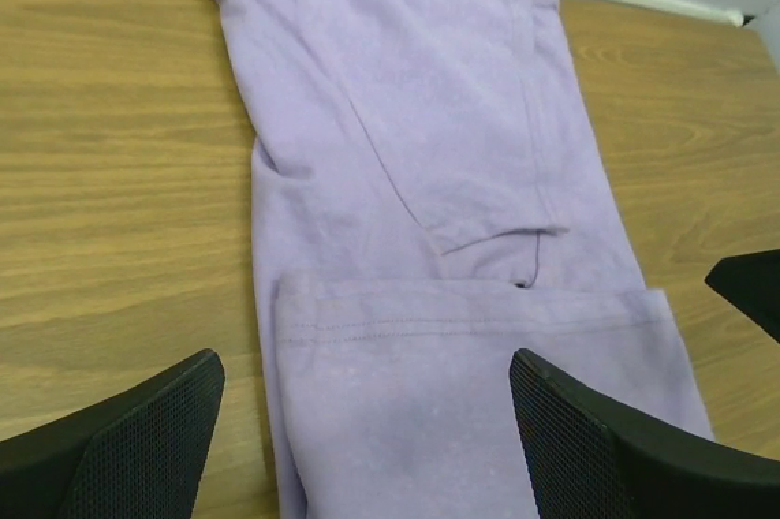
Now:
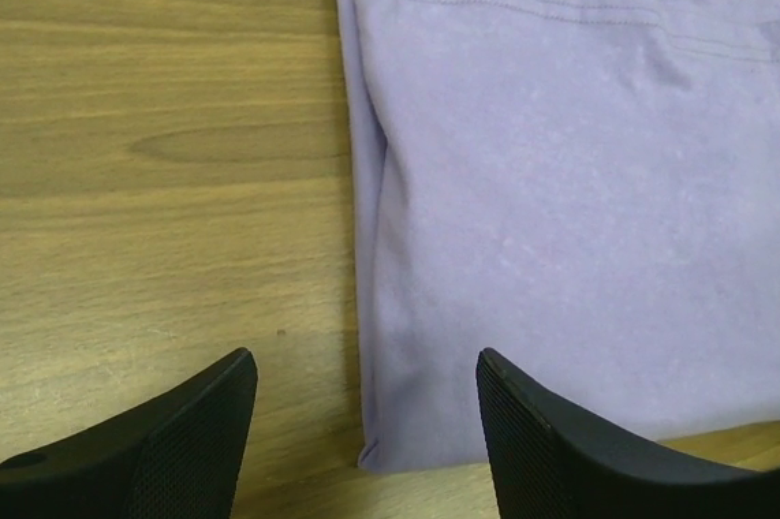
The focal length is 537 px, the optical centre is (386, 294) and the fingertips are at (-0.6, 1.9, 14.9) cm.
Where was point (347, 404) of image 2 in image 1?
out of view
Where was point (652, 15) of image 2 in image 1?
[529, 324]
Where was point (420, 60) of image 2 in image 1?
[334, 400]
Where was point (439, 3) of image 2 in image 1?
[349, 340]
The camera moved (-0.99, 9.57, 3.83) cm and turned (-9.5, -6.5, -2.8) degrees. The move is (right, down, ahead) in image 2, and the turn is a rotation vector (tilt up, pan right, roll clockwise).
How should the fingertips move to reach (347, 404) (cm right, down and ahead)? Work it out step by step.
In image 1: out of view, so can't triangulate
Depth by eye ≈ 17.9 cm
Right of the camera = (x - centre x) · depth / focal length = (347 - 386) · 17.9 / 537 = -1.3 cm
Down from the camera = (y - centre y) · depth / focal length = (404 - 294) · 17.9 / 537 = 3.7 cm
Offset = (right, down, depth) - fingertips = (-1.3, 3.7, 17.9) - (-0.6, 1.9, 14.9) = (-0.7, 1.8, 3.0) cm
Between the fingers? no
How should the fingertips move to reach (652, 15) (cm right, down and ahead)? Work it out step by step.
In image 1: (529, 324)
Lens distortion: small
With the camera's turn undone = (529, 324) rotated by (9.5, 6.5, 2.8) degrees = (598, 243)
Shift in y = 243 - 15 = 228 px
Pixels from centre = 243 - 294 = -51 px
Depth = (focal length · move down - pixels from centre · move ahead) / shift = (537 · 9.57 - (-51) · 3.83) / 228 = (5139.09 - (-195.33)) / 228 = 5334.42 / 228 = 23.4 cm
Right of the camera ≈ 11.8 cm
Down from the camera ≈ -12.3 cm
Offset = (right, down, depth) - fingertips = (11.8, -12.3, 23.4) - (-0.6, 1.9, 14.9) = (12.4, -14.2, 8.5) cm
Between the fingers? no
